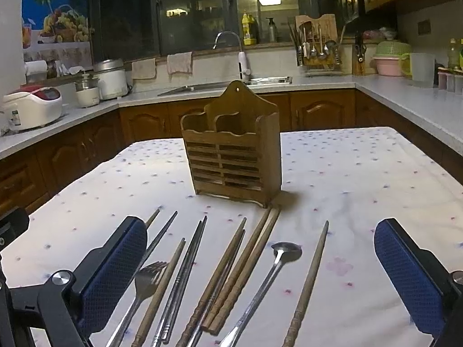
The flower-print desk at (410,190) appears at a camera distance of 391mm.
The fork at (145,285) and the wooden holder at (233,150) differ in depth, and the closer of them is the fork.
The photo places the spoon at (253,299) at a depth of 239mm.
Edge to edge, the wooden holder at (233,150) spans 155mm.
